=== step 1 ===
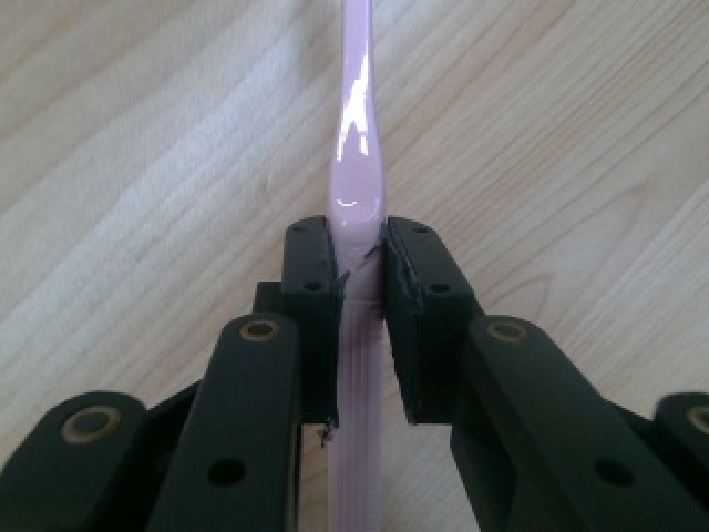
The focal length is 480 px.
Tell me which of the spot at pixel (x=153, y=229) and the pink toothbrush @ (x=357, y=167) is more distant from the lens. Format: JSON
{"value": "spot at pixel (x=153, y=229)"}

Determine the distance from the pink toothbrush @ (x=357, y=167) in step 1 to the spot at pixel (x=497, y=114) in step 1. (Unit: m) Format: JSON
{"value_m": 0.062}

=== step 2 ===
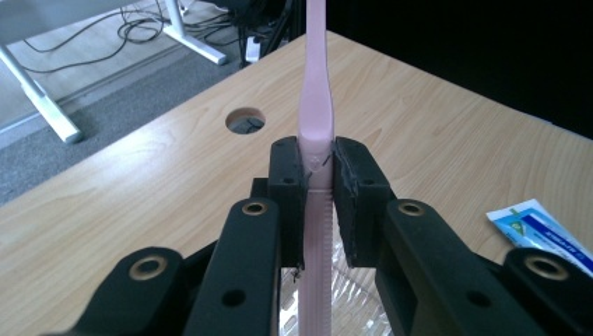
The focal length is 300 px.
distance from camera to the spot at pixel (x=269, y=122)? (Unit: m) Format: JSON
{"value_m": 0.369}

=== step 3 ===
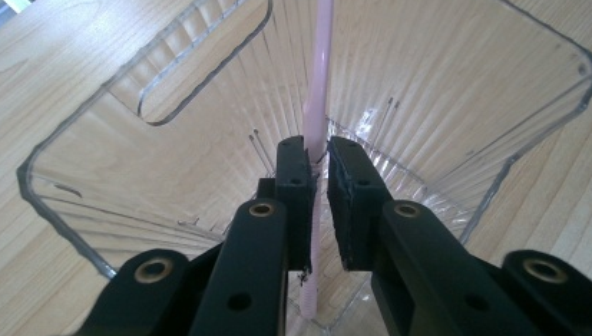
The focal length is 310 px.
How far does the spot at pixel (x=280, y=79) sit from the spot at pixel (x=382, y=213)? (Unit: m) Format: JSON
{"value_m": 0.150}

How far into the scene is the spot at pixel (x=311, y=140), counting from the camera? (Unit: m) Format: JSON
{"value_m": 0.101}

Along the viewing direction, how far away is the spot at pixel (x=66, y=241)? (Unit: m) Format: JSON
{"value_m": 0.180}

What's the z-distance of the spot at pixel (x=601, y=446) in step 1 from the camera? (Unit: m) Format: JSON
{"value_m": 0.056}

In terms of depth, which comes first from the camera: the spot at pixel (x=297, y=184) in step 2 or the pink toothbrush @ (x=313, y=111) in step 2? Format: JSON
{"value": "spot at pixel (x=297, y=184) in step 2"}

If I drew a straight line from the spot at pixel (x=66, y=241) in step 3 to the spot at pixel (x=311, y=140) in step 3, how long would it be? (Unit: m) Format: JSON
{"value_m": 0.167}

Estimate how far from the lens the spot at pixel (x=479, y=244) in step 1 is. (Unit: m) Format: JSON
{"value_m": 0.143}

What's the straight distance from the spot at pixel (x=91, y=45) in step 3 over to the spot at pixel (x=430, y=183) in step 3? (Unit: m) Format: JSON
{"value_m": 0.255}

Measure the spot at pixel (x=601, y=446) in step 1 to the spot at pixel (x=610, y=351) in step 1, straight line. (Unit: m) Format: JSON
{"value_m": 0.109}

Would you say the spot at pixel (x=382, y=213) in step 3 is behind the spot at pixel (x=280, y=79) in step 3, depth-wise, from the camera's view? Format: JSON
{"value": false}

